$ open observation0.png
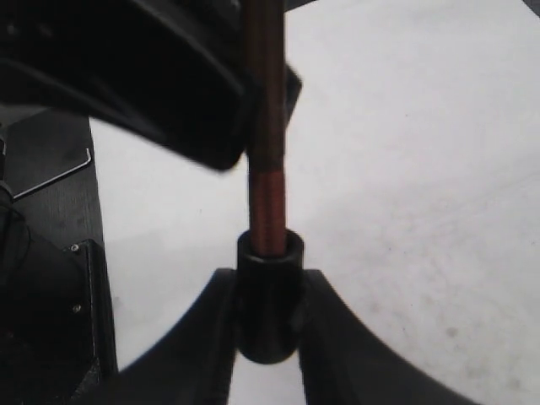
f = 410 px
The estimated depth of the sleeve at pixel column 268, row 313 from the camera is 109 mm.
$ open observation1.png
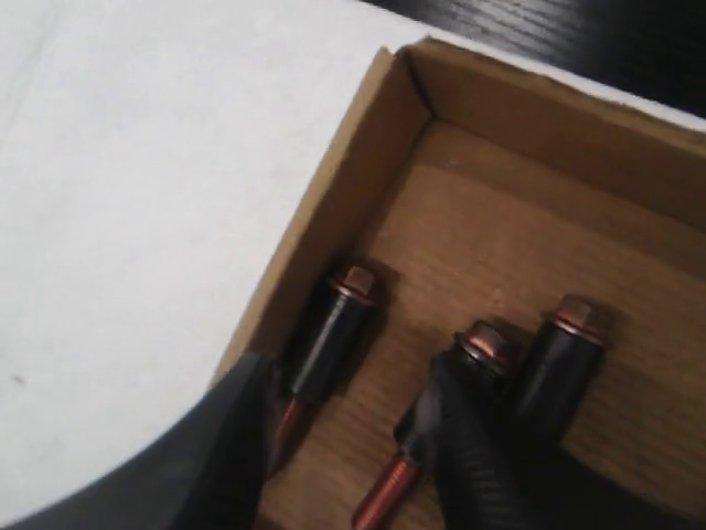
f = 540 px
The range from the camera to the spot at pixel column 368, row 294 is 180 mm.
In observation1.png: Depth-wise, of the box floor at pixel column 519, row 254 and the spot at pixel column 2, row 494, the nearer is the box floor at pixel column 519, row 254.
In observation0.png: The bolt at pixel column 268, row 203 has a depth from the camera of 99 mm.
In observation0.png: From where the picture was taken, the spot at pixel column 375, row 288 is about 381 mm away.
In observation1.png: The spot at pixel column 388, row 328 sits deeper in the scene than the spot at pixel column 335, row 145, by 26 mm.
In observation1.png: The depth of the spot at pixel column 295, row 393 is 176 mm.
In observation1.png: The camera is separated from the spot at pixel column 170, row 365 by 205 mm.
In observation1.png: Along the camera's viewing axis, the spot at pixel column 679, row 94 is 175 mm out.
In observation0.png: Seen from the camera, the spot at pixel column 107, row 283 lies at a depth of 449 mm.
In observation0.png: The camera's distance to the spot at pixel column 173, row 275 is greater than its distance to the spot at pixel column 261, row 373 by 74 mm.
